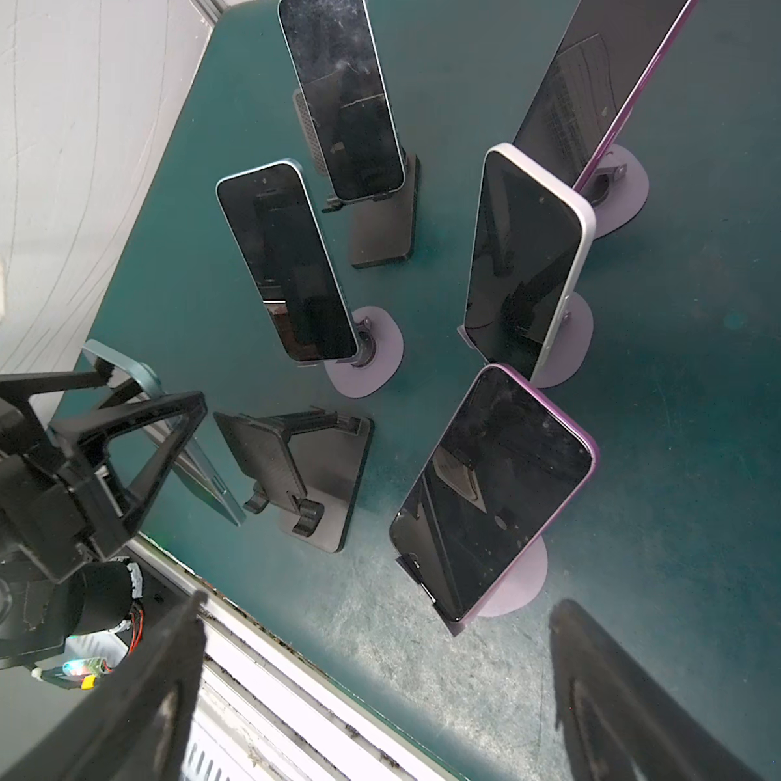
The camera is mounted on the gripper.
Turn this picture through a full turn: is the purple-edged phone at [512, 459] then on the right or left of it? right
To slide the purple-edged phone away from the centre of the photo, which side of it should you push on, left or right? left
